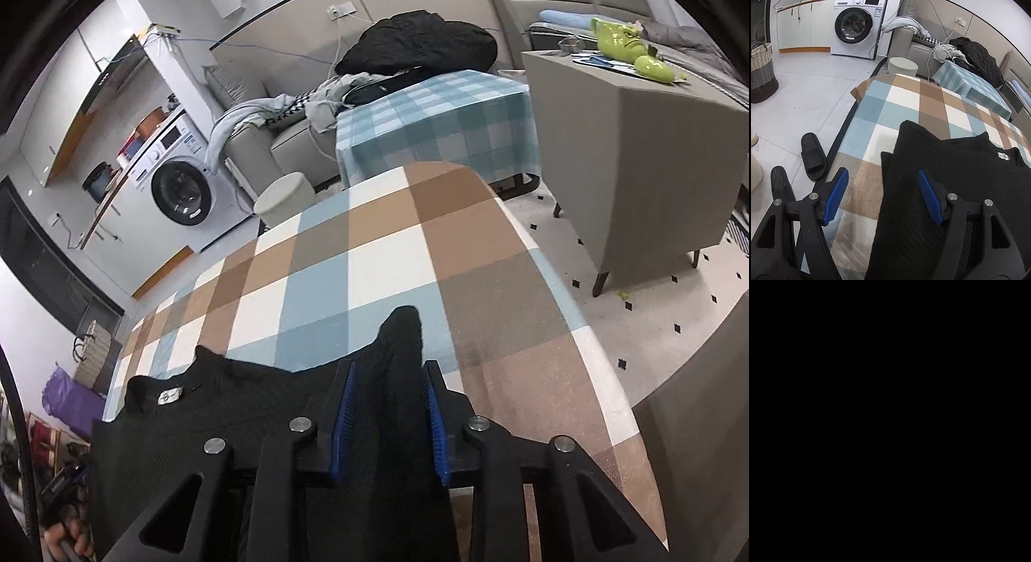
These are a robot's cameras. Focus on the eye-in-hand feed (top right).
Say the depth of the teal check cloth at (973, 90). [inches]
31.0 inches.
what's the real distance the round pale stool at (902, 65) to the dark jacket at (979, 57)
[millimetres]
1077 millimetres.
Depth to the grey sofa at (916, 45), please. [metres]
1.220 metres.
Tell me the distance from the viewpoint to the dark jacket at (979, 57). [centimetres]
116.6 centimetres.
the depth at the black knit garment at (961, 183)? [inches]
6.4 inches.
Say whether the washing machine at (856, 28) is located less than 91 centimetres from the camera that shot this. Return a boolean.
False
